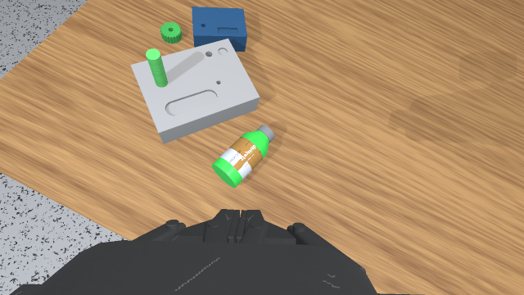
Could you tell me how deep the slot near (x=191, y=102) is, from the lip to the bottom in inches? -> 0.2 inches
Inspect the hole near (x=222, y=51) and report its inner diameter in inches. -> 0.6 inches
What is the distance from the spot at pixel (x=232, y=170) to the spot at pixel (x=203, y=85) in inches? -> 5.9 inches
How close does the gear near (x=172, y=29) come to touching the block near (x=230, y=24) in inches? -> 0.9 inches
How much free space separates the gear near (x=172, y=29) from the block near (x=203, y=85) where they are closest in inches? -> 2.2 inches
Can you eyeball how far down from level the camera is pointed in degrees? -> 67°
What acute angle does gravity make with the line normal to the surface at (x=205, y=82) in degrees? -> 0°
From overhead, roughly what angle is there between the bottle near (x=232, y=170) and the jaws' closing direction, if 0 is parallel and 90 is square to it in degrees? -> 50°
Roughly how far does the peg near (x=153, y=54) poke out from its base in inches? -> 2.6 inches
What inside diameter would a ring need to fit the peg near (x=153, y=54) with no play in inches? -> 0.7 inches
